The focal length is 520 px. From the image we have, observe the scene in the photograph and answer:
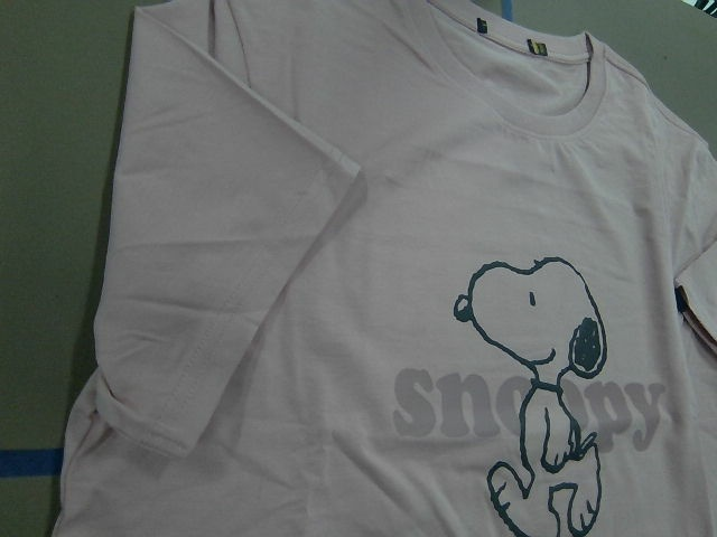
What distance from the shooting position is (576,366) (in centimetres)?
33.4

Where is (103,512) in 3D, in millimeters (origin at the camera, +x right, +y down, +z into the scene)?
(-101, 96, 206)

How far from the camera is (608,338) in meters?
0.352

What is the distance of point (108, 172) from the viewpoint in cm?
24.1

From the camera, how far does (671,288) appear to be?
38.9cm

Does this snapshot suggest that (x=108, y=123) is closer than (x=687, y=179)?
Yes

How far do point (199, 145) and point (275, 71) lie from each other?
6.6cm

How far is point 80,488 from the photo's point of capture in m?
0.204

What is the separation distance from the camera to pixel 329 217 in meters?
0.283

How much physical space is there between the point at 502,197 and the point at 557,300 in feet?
0.250

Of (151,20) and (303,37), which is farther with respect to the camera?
(303,37)

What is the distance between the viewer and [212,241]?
253 mm

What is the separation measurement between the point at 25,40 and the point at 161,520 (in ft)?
0.731

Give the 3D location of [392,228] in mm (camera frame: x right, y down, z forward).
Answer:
(19, -25, 299)

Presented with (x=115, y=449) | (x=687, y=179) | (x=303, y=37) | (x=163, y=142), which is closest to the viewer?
(x=115, y=449)

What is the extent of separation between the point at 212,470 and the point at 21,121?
17.6cm

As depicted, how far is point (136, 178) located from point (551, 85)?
0.302m

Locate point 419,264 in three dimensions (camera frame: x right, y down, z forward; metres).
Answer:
(0.035, -0.004, 0.301)

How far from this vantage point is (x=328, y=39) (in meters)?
0.311

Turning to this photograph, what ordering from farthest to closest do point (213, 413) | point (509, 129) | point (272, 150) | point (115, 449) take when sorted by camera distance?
point (509, 129) → point (272, 150) → point (213, 413) → point (115, 449)

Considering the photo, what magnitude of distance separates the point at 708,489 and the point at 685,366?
8.4 centimetres

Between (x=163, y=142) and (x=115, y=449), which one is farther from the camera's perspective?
(x=163, y=142)

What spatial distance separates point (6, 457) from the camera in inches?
7.85
